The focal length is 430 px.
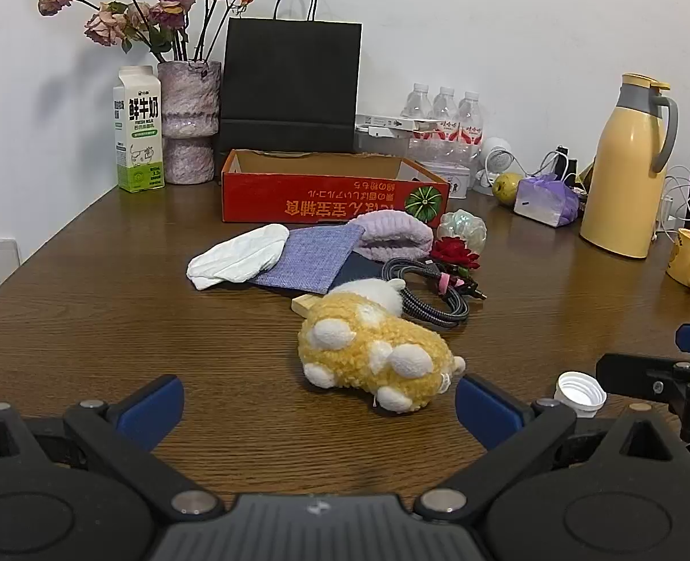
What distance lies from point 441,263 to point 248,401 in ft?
0.965

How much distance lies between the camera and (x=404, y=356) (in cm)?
24.3

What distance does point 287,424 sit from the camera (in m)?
0.251

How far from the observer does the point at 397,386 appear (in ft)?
0.823

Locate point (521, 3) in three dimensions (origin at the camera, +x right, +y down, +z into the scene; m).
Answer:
(0.439, -0.663, 0.805)

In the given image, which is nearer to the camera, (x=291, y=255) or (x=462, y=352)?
(x=462, y=352)

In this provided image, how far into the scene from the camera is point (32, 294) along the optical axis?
347 mm

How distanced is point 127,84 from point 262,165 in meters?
0.298

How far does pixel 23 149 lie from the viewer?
2.485 ft

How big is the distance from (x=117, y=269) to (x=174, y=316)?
12.8cm

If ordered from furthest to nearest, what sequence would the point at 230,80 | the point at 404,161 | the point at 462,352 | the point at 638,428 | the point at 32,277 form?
1. the point at 404,161
2. the point at 230,80
3. the point at 32,277
4. the point at 462,352
5. the point at 638,428

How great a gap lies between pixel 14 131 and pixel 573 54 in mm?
1397

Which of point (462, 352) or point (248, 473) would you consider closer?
point (248, 473)

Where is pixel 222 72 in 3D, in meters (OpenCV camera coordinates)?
(-0.233, -0.402, 0.731)

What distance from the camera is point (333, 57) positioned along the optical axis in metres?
0.713

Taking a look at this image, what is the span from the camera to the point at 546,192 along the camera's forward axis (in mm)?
730

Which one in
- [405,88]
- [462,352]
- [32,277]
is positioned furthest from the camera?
[405,88]

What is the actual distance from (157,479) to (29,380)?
26.7cm

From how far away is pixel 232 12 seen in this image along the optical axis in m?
0.734

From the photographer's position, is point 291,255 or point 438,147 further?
point 438,147

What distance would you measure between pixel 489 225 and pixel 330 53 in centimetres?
42.3

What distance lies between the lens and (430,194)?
23.99 inches

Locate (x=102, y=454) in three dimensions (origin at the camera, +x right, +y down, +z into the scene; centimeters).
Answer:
(-4.7, 3.4, 6.8)
